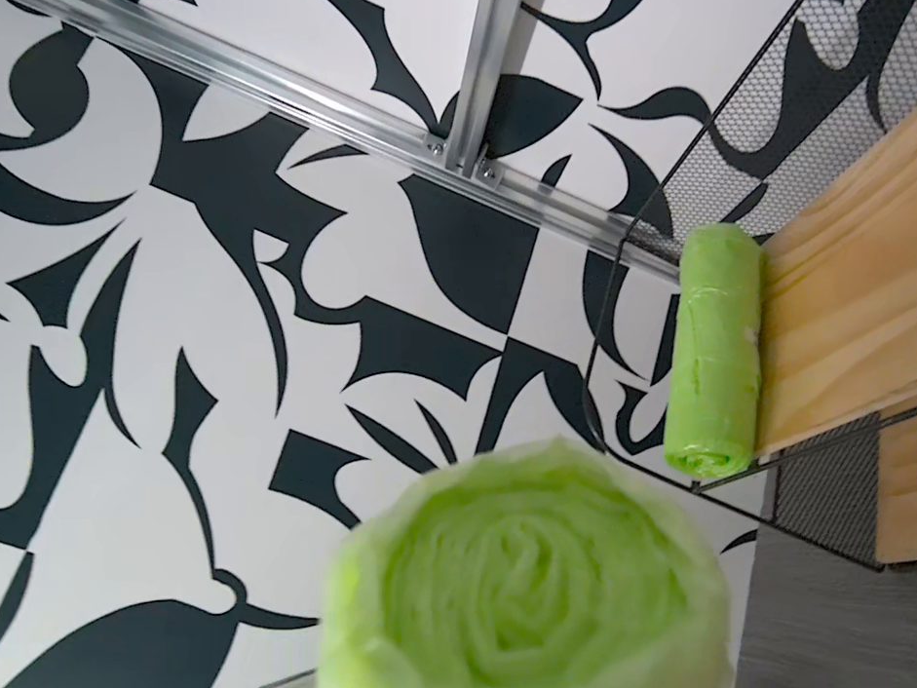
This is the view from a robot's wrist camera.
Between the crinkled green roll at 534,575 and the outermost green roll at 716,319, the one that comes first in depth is the crinkled green roll.
